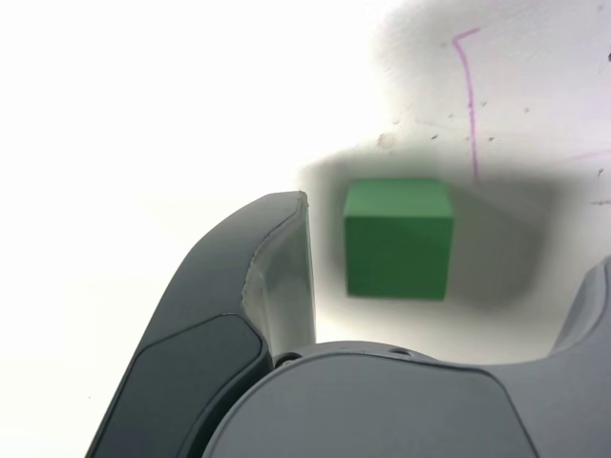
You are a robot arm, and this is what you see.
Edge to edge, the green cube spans 40 millimetres.
